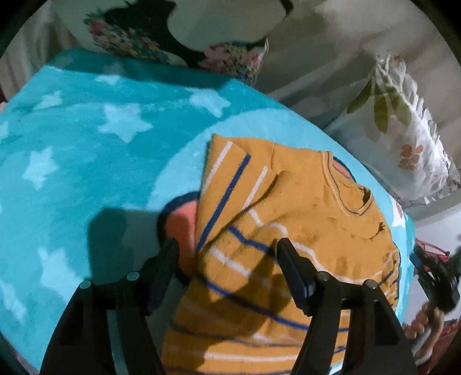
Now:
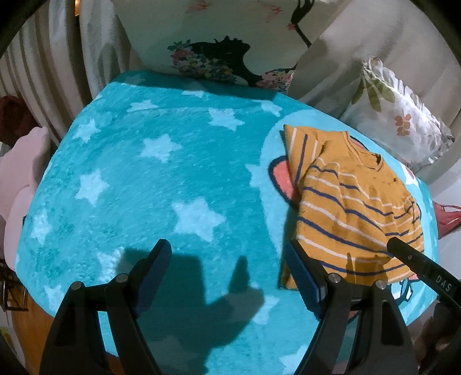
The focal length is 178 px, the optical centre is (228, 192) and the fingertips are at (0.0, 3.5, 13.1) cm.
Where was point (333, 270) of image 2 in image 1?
out of view
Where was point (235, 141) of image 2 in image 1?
[121, 161]
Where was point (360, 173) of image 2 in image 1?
[330, 235]
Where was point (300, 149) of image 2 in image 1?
[227, 184]
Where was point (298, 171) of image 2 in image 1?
[207, 229]
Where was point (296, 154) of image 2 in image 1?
[215, 193]
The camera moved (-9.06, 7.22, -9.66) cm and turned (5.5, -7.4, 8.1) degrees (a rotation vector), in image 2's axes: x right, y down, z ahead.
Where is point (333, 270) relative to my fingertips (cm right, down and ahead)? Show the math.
In image 1: out of view, so can't triangulate
Estimated depth ≈ 16.7 cm
Right of the camera ≈ 12.4 cm
Down from the camera ≈ 9.1 cm
Offset = (right, down, depth) − fingertips = (12.4, 9.1, 16.7) − (0.0, 3.5, 13.1) = (12.4, 5.6, 3.6) cm
If I closed now, would that point be between the fingertips? no
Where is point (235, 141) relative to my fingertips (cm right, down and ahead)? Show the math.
In image 1: (121, 161)
Lens distortion: too large to triangulate
Estimated depth ≈ 24.9 cm
Right of the camera ≈ 1.0 cm
Down from the camera ≈ -7.5 cm
Offset = (right, down, depth) − fingertips = (1.0, -7.5, 24.9) − (0.0, 3.5, 13.1) = (1.0, -11.0, 11.8) cm
If I closed now, would that point be between the fingertips? no
